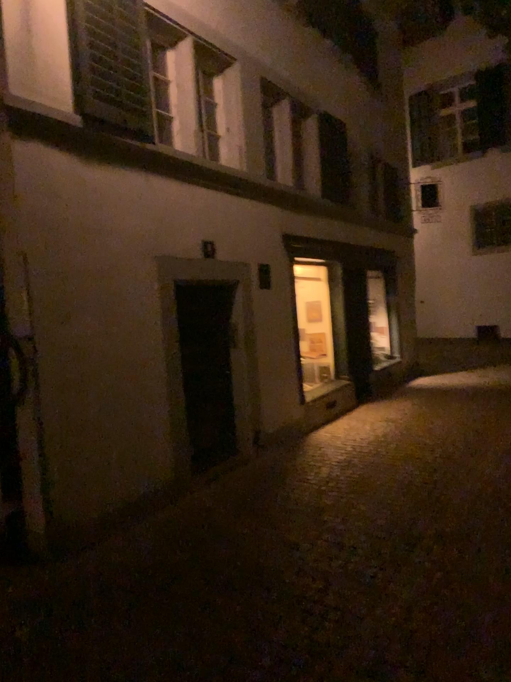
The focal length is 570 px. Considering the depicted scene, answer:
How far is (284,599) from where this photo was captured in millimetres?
3109

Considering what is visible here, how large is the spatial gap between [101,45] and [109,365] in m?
2.30

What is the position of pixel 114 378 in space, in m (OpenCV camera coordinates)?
(-1.05, 0.34, 4.24)

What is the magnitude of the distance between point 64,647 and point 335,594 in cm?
144

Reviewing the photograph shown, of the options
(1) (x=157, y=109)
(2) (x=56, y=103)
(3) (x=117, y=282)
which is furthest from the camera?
(1) (x=157, y=109)

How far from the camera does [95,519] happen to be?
3996mm

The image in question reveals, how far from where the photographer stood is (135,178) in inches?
178

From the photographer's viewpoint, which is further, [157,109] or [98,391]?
[157,109]

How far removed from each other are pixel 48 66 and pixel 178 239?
171cm

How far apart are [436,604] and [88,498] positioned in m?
2.35

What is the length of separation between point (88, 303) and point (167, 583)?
194 centimetres

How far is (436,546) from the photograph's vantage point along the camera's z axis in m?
3.67

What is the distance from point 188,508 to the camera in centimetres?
455

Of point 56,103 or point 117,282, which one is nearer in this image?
point 56,103

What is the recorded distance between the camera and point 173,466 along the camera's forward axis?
16.0 ft

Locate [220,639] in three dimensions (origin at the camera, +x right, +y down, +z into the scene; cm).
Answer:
(-16, 149, 275)

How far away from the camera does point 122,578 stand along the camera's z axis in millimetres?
3416

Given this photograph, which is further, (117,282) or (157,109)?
(157,109)

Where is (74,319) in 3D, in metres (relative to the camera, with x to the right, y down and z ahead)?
(-1.24, -0.10, 3.90)

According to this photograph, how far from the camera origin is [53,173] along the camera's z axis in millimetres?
3758

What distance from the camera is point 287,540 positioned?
3875mm

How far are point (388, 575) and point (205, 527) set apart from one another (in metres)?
1.42

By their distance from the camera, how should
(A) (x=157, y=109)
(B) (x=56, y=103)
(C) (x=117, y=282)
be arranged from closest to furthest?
(B) (x=56, y=103)
(C) (x=117, y=282)
(A) (x=157, y=109)
